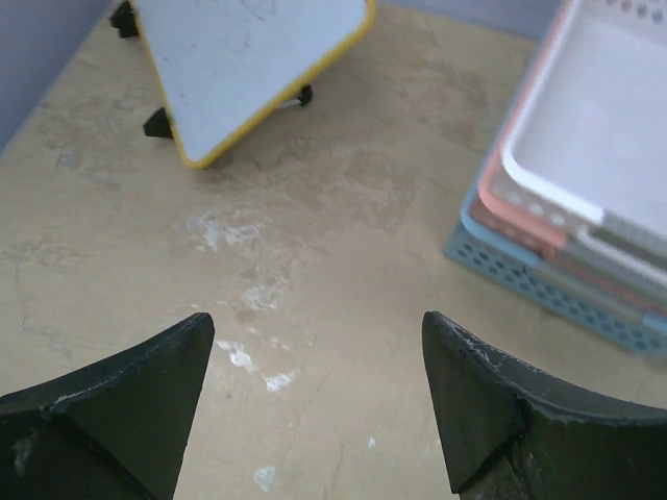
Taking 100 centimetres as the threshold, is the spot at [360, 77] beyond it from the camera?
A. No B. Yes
A. No
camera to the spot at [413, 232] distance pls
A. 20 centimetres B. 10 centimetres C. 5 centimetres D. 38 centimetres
D. 38 centimetres
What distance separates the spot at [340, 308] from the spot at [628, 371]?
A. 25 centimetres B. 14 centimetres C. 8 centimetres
A. 25 centimetres
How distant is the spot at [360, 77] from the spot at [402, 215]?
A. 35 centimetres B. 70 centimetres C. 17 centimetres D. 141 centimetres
C. 17 centimetres
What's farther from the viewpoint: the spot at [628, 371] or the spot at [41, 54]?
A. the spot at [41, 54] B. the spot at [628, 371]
A. the spot at [41, 54]
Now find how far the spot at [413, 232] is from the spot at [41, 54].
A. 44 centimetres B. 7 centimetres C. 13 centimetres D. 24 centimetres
A. 44 centimetres
